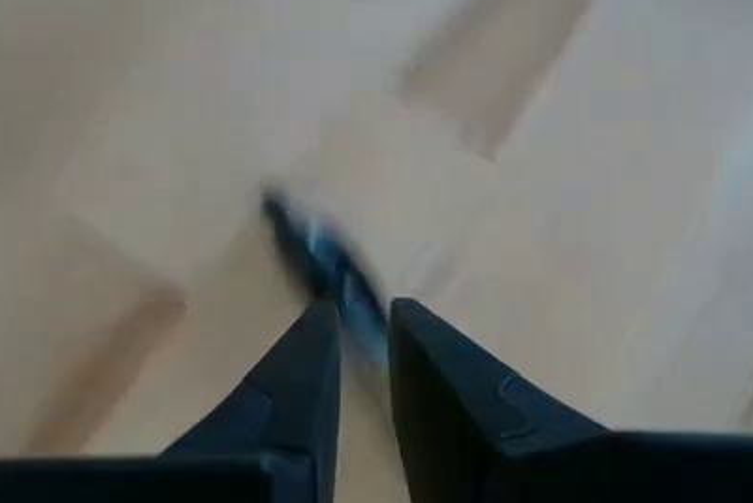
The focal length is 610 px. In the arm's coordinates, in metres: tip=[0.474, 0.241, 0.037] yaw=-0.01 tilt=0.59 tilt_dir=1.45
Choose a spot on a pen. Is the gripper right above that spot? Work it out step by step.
Pen: at (319, 257)
Going straight down, the gripper lands at: (334, 331)
Gap right in the picture ≈ -0.003 m
Gap up in the picture ≈ 0.016 m
Picture right, in the arm's axes = (cos(yaw), sin(yaw)) = (cos(-0.01), sin(-0.01)) = (1.000, -0.010)
Picture up, in the arm's axes = (-sin(yaw), cos(yaw)) = (0.010, 1.000)
Move = gap right * picture right + gap up * picture up = -0.003 * (1.000, -0.010) + 0.016 * (0.010, 1.000) = (-0.003, 0.016) m
Goal = tip + move = (0.474, 0.241) + (-0.003, 0.016) = (0.471, 0.257) m
Distance to move = sqrt((-0.003)^2 + 0.016^2) = 0.016 m
Lined up (within 0.02 m)? 0.016 < 0.02, so yes
